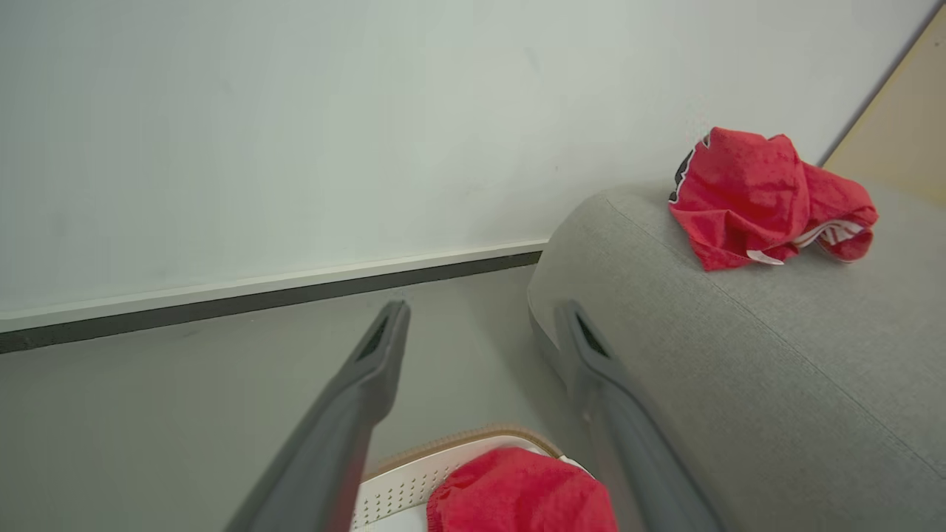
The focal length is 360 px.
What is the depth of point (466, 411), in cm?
56.5
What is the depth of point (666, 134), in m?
0.823
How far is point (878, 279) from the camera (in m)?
0.370
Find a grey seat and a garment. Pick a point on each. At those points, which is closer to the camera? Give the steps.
Grey seat: at (783, 357), depth ≈ 32.1 cm
Garment: at (760, 204), depth ≈ 36.7 cm
Depths: 32.1 < 36.7
Closer: grey seat
